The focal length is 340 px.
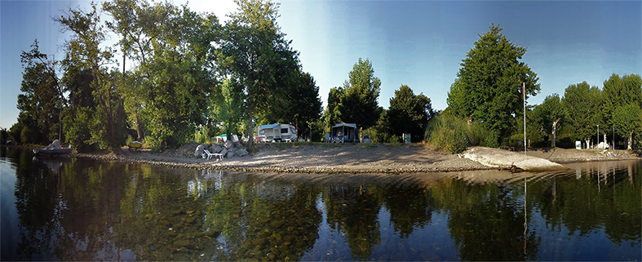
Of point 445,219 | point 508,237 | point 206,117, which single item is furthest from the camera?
point 206,117

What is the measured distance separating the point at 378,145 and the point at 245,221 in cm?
2258

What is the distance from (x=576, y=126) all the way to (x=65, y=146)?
73.8 m

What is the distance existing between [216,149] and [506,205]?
2346cm

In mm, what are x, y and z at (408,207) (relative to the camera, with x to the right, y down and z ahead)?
(2969, 2608, 11438)

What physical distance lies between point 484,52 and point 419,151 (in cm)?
1433

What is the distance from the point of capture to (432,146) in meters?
30.7

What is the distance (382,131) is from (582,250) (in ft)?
143

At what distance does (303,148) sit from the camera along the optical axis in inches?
1173

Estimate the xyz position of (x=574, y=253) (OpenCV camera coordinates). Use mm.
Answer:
(5403, 2606, 7160)

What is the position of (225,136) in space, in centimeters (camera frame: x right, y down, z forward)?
(-1475, 88, 5197)

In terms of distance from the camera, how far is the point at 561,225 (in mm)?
9258

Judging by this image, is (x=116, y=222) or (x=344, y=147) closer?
(x=116, y=222)

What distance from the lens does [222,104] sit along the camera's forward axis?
31.8 meters

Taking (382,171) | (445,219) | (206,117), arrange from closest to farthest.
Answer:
(445,219), (382,171), (206,117)

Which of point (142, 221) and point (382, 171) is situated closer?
point (142, 221)

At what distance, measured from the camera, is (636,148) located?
4875 centimetres

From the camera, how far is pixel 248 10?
29.8 metres

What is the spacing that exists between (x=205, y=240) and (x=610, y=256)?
8731mm

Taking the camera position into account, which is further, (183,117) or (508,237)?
(183,117)

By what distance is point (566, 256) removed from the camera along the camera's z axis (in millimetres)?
6969

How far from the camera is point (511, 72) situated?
33.6 m

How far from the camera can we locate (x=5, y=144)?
72500 mm
